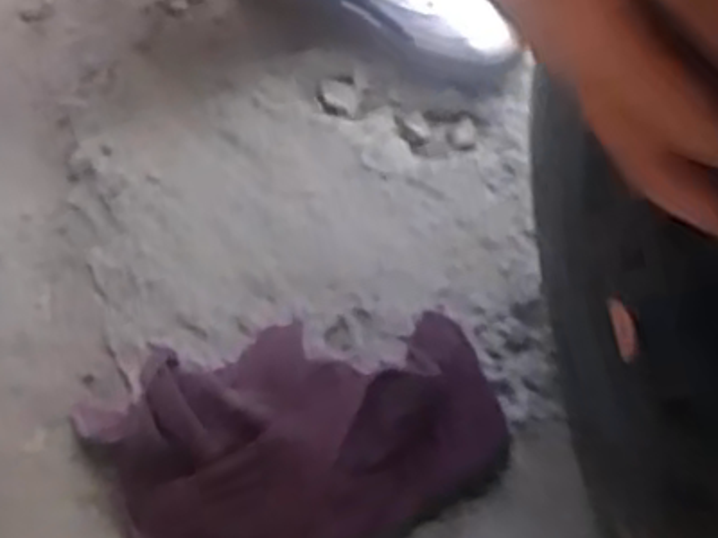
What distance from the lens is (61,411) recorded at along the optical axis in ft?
2.682

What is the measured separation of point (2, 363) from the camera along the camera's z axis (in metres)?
0.832

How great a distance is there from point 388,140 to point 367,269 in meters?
0.107

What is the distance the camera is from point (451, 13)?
86.2 cm

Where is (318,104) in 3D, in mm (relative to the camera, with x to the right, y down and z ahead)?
(-30, -123, 890)

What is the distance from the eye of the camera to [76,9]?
0.954m

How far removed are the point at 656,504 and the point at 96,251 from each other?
0.432 metres

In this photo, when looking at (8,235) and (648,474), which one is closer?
(648,474)

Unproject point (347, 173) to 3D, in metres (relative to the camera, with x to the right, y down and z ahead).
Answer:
(-0.008, -0.070, 0.870)

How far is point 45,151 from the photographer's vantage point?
37.50 inches

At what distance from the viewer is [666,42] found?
0.941 feet

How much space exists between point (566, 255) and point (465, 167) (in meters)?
0.157

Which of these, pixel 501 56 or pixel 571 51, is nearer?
pixel 571 51

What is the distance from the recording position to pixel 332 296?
0.828 metres

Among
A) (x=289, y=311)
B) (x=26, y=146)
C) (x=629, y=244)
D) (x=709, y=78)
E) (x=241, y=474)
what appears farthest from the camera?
(x=26, y=146)

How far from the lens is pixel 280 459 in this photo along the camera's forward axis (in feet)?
2.433

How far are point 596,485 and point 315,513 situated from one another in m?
0.180

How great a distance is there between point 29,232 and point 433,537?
37.2 centimetres

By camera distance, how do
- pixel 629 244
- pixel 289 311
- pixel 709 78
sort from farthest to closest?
1. pixel 289 311
2. pixel 629 244
3. pixel 709 78

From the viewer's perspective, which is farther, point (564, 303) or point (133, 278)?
point (133, 278)

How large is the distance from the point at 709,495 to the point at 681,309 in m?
0.091

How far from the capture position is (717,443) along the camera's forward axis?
0.579 metres

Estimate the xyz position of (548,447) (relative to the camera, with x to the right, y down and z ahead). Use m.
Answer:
(0.123, 0.115, 0.790)
